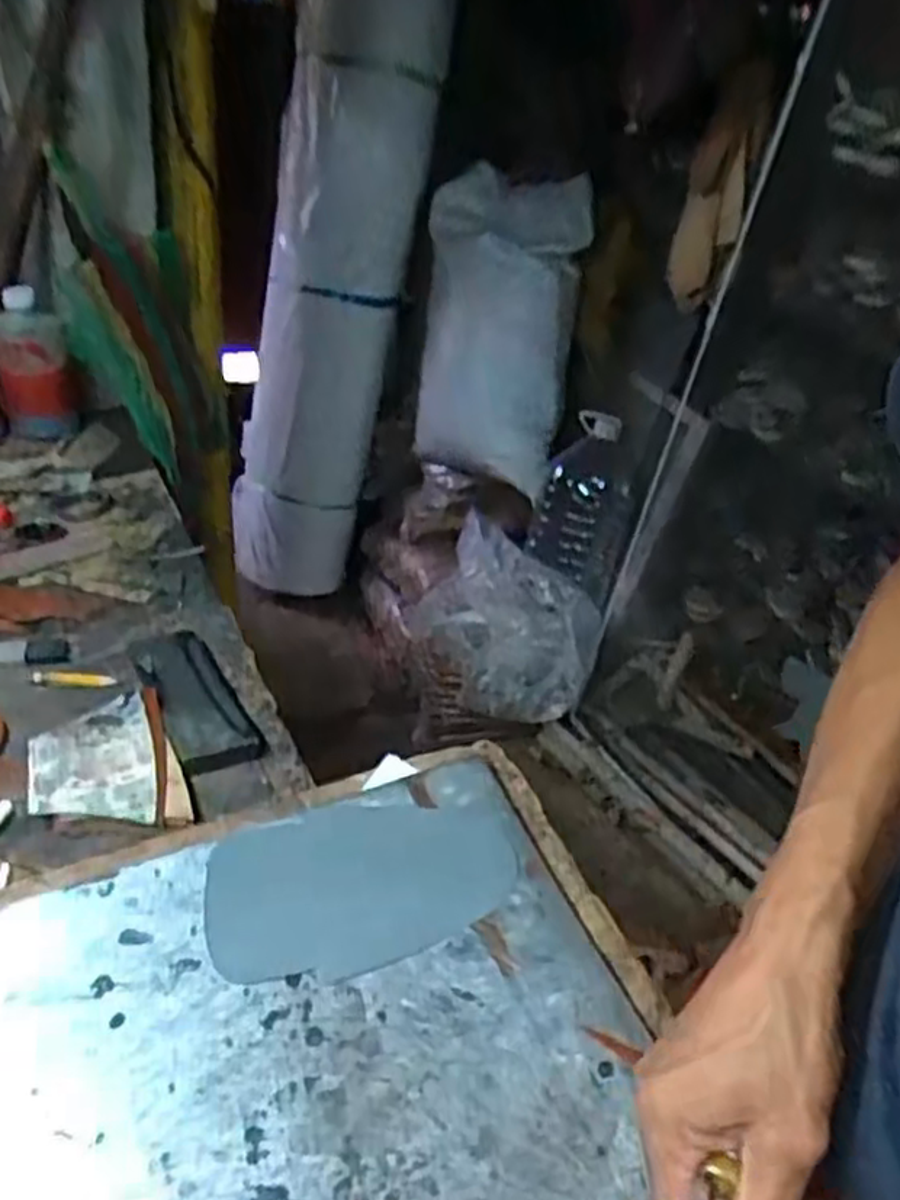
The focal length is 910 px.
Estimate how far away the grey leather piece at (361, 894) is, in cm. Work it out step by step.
Endpoints: (205, 927), (515, 849)
True size: about 17.5 cm
Size in the image = sqrt((515 - 205)^2 + (927 - 849)^2) = 320 px
Depth = focal length * true size / size in the image = 910 * 17.5 / 320 = 49.8 cm
